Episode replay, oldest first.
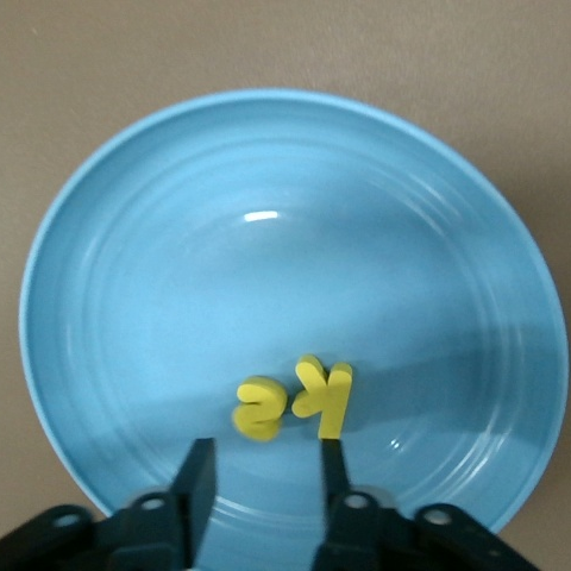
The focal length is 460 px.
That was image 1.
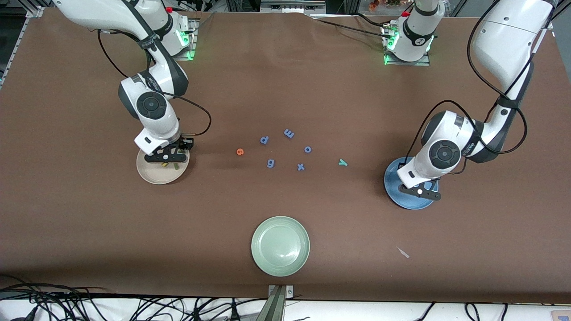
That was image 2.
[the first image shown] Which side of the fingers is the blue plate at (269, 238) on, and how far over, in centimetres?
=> right by 0.1 cm
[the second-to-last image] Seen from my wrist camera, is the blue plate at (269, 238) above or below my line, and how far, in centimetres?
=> up by 8.1 cm
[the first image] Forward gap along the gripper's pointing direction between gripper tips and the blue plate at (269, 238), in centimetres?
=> around 1.3 cm
